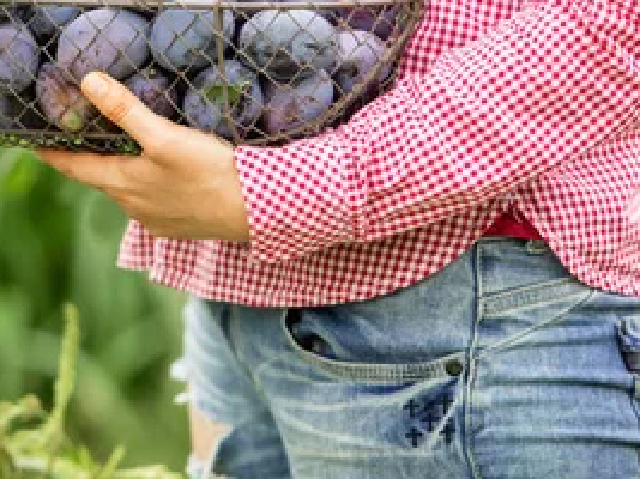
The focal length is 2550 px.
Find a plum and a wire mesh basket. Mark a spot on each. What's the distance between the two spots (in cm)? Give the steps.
Plum: at (288, 41), depth ~ 140.2 cm
Wire mesh basket: at (133, 27), depth ~ 141.0 cm
Gap across the image ~ 8.6 cm
Depth gap = 141.0 - 140.2 = 0.8 cm
Straight-line distance = sqrt(gap across the image**2 + depth gap**2) = sqrt(8.6**2 + 0.8**2) = 8.6 cm
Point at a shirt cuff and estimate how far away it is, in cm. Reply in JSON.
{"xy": [298, 197], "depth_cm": 143.8}
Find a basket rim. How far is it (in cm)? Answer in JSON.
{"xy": [135, 5], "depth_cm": 139.6}
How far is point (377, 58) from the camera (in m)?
1.439
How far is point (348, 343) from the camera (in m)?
1.530
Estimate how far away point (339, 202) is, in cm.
143.9
